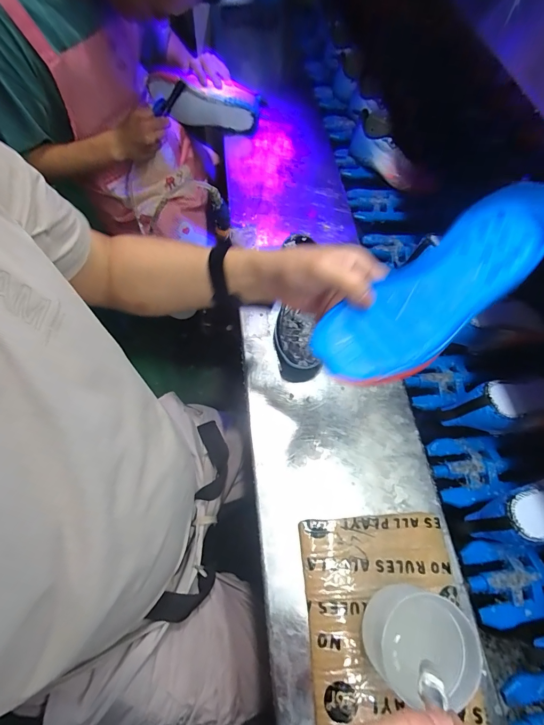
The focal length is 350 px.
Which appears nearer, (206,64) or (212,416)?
(212,416)

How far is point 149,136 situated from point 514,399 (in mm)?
800

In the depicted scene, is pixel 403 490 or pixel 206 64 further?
pixel 206 64

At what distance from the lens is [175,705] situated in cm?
45.6

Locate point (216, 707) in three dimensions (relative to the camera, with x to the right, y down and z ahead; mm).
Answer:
(-77, 481, 489)

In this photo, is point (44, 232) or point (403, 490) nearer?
point (44, 232)

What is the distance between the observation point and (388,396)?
53.1 cm

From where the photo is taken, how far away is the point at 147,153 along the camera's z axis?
2.353 ft

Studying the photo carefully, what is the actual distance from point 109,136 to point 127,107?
0.218 ft

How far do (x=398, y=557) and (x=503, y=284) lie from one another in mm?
328

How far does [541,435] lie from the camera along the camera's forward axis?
539 mm

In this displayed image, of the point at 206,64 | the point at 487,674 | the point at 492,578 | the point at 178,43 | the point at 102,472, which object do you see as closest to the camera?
the point at 102,472

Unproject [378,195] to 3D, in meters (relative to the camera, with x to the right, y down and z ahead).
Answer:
(0.241, -0.378, 0.793)

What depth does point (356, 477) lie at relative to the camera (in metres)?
0.470

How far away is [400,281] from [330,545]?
0.315 meters

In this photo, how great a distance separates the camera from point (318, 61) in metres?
1.020

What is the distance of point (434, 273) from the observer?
328 millimetres

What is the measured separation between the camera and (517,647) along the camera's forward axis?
52.0 centimetres

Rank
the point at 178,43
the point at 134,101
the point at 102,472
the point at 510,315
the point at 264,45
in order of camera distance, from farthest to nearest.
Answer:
the point at 264,45, the point at 178,43, the point at 134,101, the point at 510,315, the point at 102,472

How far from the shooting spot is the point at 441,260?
1.082 ft

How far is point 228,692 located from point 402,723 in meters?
0.408

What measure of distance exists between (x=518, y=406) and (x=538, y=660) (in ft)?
0.988

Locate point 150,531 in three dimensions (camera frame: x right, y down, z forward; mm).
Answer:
(-122, 170, 352)
